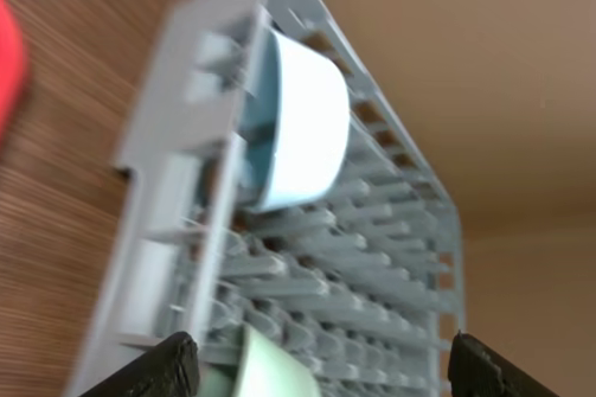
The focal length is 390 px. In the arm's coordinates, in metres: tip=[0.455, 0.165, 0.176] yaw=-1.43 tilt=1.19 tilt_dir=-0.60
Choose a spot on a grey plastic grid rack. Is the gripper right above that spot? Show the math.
Grey plastic grid rack: pixel (340, 315)
Going straight down, the gripper lands at: (0, 342)
Gap right in the picture ≈ 0.266 m
Gap up in the picture ≈ 0.026 m
Picture right, in the arm's axes = (cos(yaw), sin(yaw)) = (cos(-1.43), sin(-1.43)) = (0.140, -0.990)
Picture up, in the arm's axes = (-sin(yaw), cos(yaw)) = (0.990, 0.140)
Move = gap right · picture right + gap up · picture up = 0.266 · (0.140, -0.990) + 0.026 · (0.990, 0.140) = (0.063, -0.260) m
New position = tip + move = (0.455, 0.165) + (0.063, -0.260) = (0.518, -0.095) m
Length of the move = √(0.063² + (-0.260)²) = 0.268 m
Lined up (within 0.02 m)? 0.268 ≥ 0.02, so no
